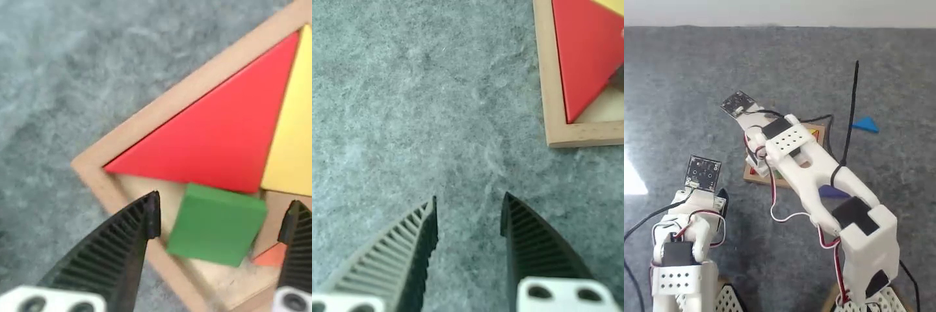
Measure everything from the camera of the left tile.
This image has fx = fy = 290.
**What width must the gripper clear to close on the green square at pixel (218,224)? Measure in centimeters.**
I'd say 3.6 cm.

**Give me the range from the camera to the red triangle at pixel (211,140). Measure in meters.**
I'd say 0.127 m.

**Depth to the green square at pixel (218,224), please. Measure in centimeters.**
About 12.8 cm from the camera.

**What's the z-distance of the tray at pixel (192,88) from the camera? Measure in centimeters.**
It's about 12.3 cm away.

